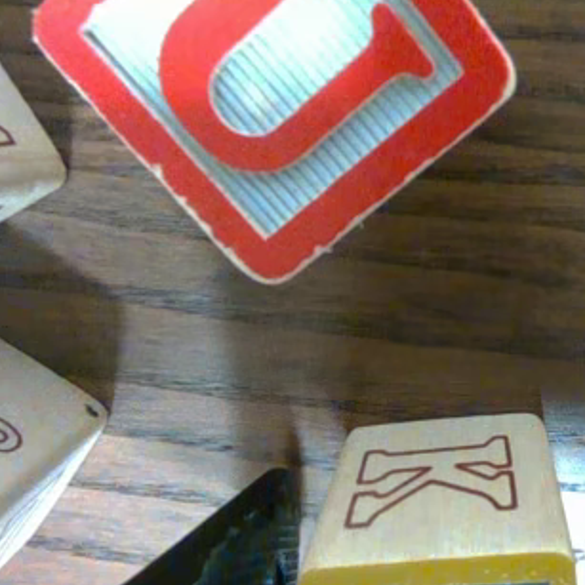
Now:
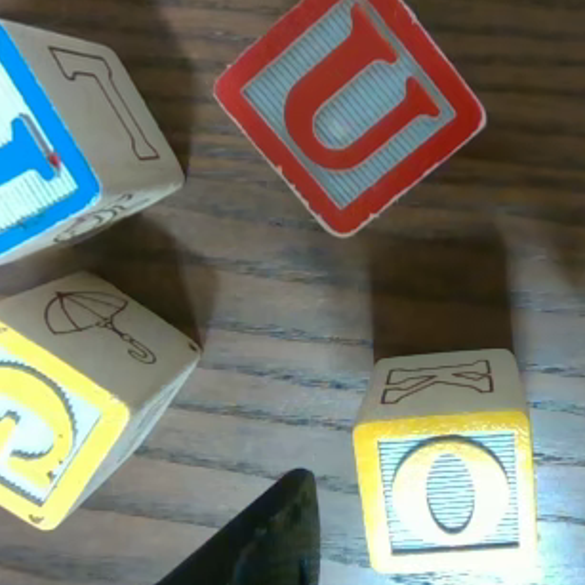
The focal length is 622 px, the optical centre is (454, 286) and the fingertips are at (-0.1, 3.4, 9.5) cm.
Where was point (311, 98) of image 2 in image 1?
[206, 43]
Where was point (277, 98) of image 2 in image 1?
[146, 44]
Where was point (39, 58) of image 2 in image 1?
out of view
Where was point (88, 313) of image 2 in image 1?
out of view
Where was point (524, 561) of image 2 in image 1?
out of view
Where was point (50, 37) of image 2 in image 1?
out of view
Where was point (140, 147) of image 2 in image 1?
out of view
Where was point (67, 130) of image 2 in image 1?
out of view
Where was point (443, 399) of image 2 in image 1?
[438, 520]
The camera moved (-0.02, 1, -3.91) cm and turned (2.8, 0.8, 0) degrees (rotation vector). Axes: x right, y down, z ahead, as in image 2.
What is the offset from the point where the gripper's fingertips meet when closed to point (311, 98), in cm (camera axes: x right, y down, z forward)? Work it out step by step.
In image 1: (206, 43)
Lens distortion: small
Corrected for the turn = (206, 43) rotated by (-2.8, -0.8, 0) degrees = (200, 76)
Shift in x = 200 - 311 = -111 px
Pixels from centre = 200 - 454 = -254 px
Depth = (focal length × move right - pixels from centre × move ahead) / shift = (622 × (-0.02) - (-254) × (-3.91)) / (-111) = (-12.44 - 993.14) / (-111) = -1005.58 / (-111) = 9.1 cm
Right of the camera = (x - centre x) × depth / focal length = (311 - 454) × 9.1 / 622 = -2.1 cm
Down from the camera = (y - centre y) × depth / focal length = (98 - 286) × 9.1 / 622 = -2.8 cm
Offset = (right, down, depth) - fingertips = (-2.1, -2.8, 9.1) - (-0.1, 3.4, 9.5) = (-2.0, -6.2, -0.4) cm
Between the fingers? no
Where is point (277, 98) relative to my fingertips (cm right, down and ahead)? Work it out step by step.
In image 1: (146, 44)
Lens distortion: small
Corrected for the turn = (146, 44) rotated by (-2.8, -0.8, 0) degrees = (141, 77)
Shift in x = 141 - 277 = -136 px
Pixels from centre = 141 - 454 = -313 px
Depth = (focal length × move right - pixels from centre × move ahead) / shift = (622 × (-0.02) - (-313) × (-3.91)) / (-136) = (-12.44 - 1223.83) / (-136) = -1236.27 / (-136) = 9.1 cm
Right of the camera = (x - centre x) × depth / focal length = (277 - 454) × 9.1 / 622 = -2.6 cm
Down from the camera = (y - centre y) × depth / focal length = (98 - 286) × 9.1 / 622 = -2.8 cm
Offset = (right, down, depth) - fingertips = (-2.6, -2.8, 9.1) - (-0.1, 3.4, 9.5) = (-2.5, -6.2, -0.4) cm
Between the fingers? no
